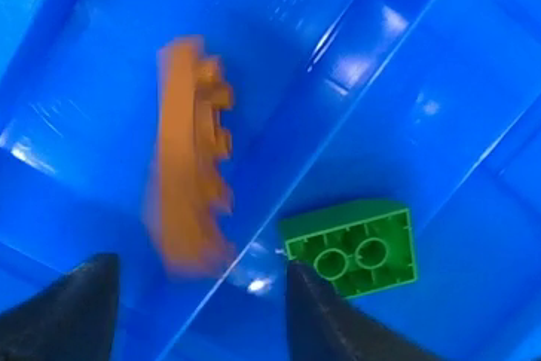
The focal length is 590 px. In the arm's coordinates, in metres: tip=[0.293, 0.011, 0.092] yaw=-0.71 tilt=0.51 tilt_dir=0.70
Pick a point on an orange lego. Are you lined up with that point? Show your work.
Orange lego: pixel (189, 189)
Going straight down, the gripper lands at: (193, 225)
Gap right in the image ≈ -0.001 m
Gap up in the image ≈ 0.011 m
Image right, in the arm's axes = (cos(yaw), sin(yaw)) = (cos(-0.71), sin(-0.71)) = (0.758, -0.652)
Image up, in the arm's axes = (-sin(yaw), cos(yaw)) = (0.652, 0.758)
Move = gap right × image right + gap up × image up = -0.001 × (0.758, -0.652) + 0.011 × (0.652, 0.758) = (0.006, 0.009) m
Target = tip + move = (0.293, 0.011) + (0.006, 0.009) = (0.299, 0.020) m
Distance to move = √(0.006² + 0.009²) = 0.011 m
Lined up (within 0.02 m)? 0.011 < 0.02, so yes
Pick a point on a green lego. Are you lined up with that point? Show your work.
Green lego: pixel (358, 244)
Going straight down, the gripper lands at: (193, 225)
Gap right in the image ≈ 0.062 m
Gap up in the image ≈ -0.022 m
Image right, in the arm's axes = (cos(yaw), sin(yaw)) = (cos(-0.71), sin(-0.71)) = (0.758, -0.652)
Image up, in the arm's axes = (-sin(yaw), cos(yaw)) = (0.652, 0.758)
Move = gap right × image right + gap up × image up = 0.062 × (0.758, -0.652) + (-0.022) × (0.652, 0.758) = (0.033, -0.057) m
Target = tip + move = (0.293, 0.011) + (0.033, -0.057) = (0.326, -0.046) m
Distance to move = √(0.033² + (-0.057)²) = 0.066 m
Lined up (within 0.02 m)? 0.066 ≥ 0.02, so no
